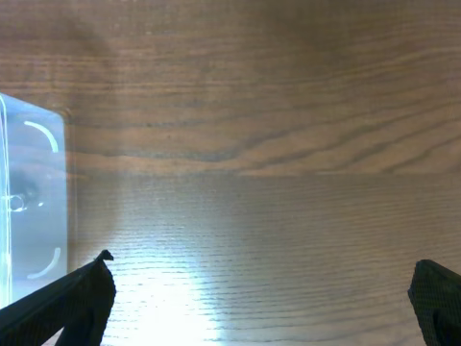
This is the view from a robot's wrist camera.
end effector to the container at 28,259 axial - 156 mm
required lateral move for the container at 28,259 - Left
